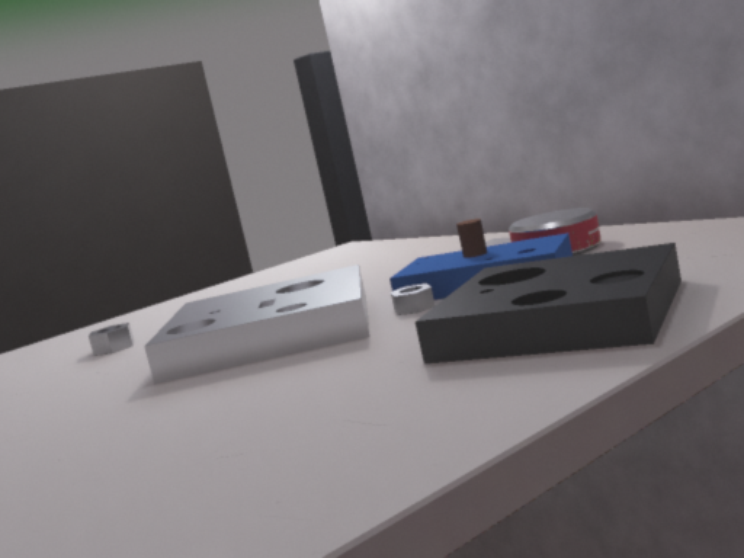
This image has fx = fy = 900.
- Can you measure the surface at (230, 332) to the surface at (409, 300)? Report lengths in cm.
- Approximately 15.1 centimeters
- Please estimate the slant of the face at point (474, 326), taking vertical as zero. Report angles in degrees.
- Approximately 0°
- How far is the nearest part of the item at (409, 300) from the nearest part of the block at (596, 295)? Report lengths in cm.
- Approximately 5.5 centimeters
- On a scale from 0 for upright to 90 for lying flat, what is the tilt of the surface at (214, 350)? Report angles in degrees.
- Approximately 0°
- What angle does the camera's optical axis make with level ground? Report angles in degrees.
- Approximately 9°
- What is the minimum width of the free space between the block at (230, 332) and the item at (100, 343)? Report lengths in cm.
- Approximately 6.1 centimeters
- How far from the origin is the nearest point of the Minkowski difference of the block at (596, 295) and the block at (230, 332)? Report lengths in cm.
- Approximately 7.9 centimeters
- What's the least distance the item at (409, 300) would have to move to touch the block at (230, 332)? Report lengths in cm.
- Approximately 2.3 centimeters
